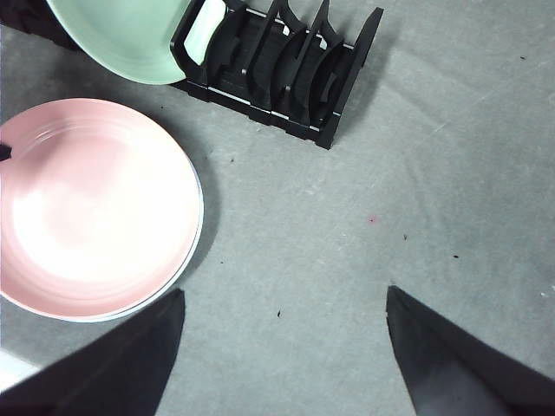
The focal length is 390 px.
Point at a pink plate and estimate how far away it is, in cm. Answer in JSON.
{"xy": [101, 212], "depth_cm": 39.2}
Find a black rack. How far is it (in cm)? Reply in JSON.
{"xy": [278, 71], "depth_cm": 41.3}
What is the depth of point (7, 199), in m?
0.382
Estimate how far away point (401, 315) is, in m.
0.106
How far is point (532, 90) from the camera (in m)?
0.437
